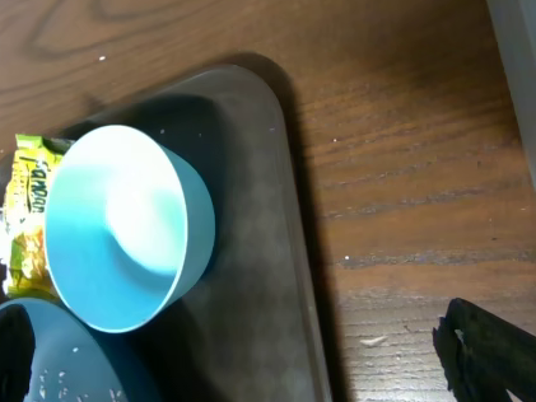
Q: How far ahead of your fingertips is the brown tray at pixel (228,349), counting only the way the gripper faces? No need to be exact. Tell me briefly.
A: Estimated 11 cm.
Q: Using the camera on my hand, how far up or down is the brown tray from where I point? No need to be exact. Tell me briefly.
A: 12 cm down in the tool frame.
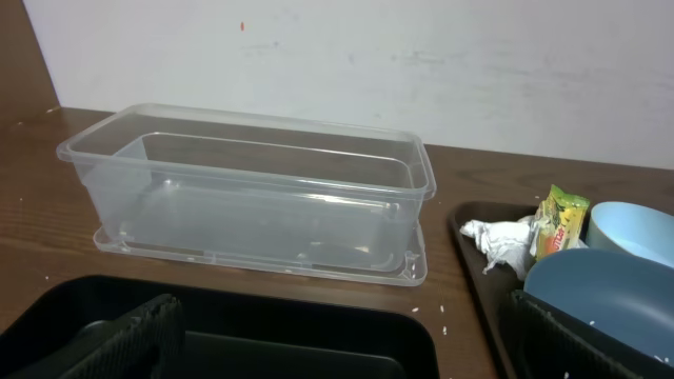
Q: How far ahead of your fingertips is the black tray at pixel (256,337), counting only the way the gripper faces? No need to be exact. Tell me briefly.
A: Estimated 11 cm.
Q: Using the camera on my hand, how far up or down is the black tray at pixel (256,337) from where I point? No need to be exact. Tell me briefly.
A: 14 cm down in the tool frame.
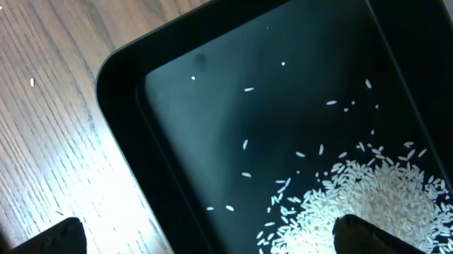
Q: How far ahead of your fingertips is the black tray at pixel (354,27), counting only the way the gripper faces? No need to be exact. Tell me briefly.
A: Estimated 12 cm.
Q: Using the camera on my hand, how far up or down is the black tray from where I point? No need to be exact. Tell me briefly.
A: 5 cm up in the tool frame.
